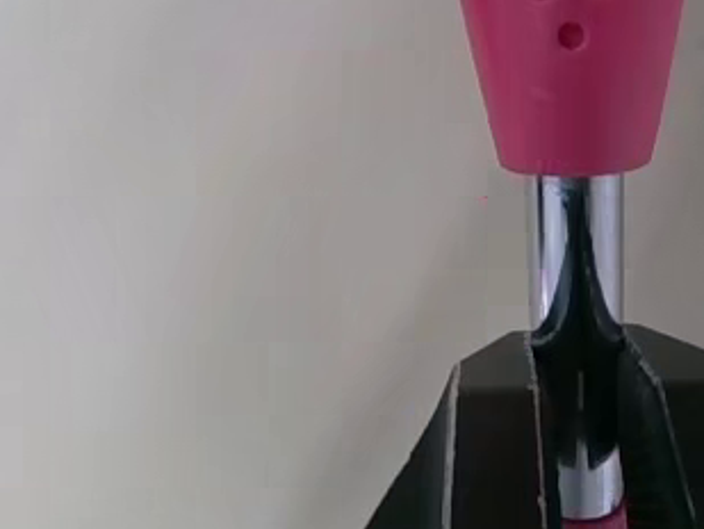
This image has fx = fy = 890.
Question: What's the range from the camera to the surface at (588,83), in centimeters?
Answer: Roughly 8.2 cm.

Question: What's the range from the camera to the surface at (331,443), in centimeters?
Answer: Roughly 12.3 cm.

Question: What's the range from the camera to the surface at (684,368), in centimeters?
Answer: Roughly 7.7 cm.

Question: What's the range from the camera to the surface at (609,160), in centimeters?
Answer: Roughly 8.5 cm.

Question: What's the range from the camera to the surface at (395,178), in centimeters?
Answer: Roughly 11.5 cm.

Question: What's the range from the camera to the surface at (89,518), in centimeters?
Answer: Roughly 12.5 cm.

